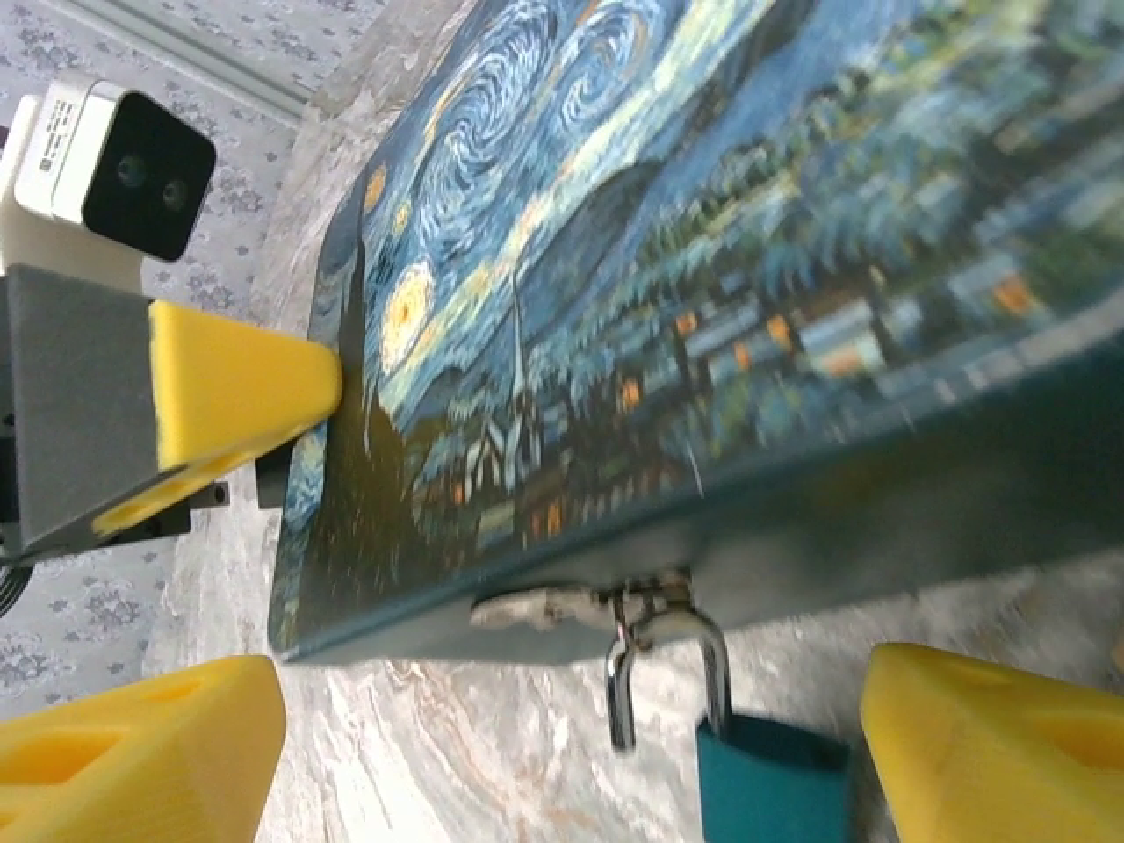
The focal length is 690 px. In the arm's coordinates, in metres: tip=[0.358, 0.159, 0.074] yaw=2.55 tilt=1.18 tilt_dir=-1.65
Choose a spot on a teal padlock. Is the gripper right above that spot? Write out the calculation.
Teal padlock: at (773, 782)
Going straight down, the gripper lands at: (750, 700)
Offset right in the picture: about 0.003 m
Offset up in the picture: about -0.012 m
Picture right, in the arm's axes = (cos(yaw), sin(yaw)) = (cos(2.55), sin(2.55)) = (-0.830, 0.558)
Picture up, in the arm's axes = (-sin(yaw), cos(yaw)) = (-0.558, -0.830)
Move = offset right * picture right + offset up * picture up = 0.003 * (-0.830, 0.558) + (-0.012) * (-0.558, -0.830) = (0.004, 0.012) m
Goal = tip + move = (0.358, 0.159) + (0.004, 0.012) = (0.362, 0.171) m
Length of the move = sqrt(0.004^2 + 0.012^2) = 0.013 m
Lined up (within 0.02 m)? 0.013 < 0.02, so yes
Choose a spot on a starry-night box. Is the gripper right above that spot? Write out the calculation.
Starry-night box: at (736, 229)
Going straight down, the gripper lands at: (750, 700)
Offset right in the picture: about 0.046 m (as if seen from straight overhead; perspective puts the point's pixel left of the landing spot)
Offset up in the picture: about 0.038 m
Picture right, in the arm's axes = (cos(yaw), sin(yaw)) = (cos(2.55), sin(2.55)) = (-0.830, 0.558)
Picture up, in the arm's axes = (-sin(yaw), cos(yaw)) = (-0.558, -0.830)
Move = offset right * picture right + offset up * picture up = 0.046 * (-0.830, 0.558) + 0.038 * (-0.558, -0.830) = (-0.059, -0.006) m
Goal = tip + move = (0.358, 0.159) + (-0.059, -0.006) = (0.299, 0.153) m
Length of the move = sqrt((-0.059)^2 + (-0.006)^2) = 0.059 m
Lined up (within 0.02 m)? 0.059 >= 0.02, so no
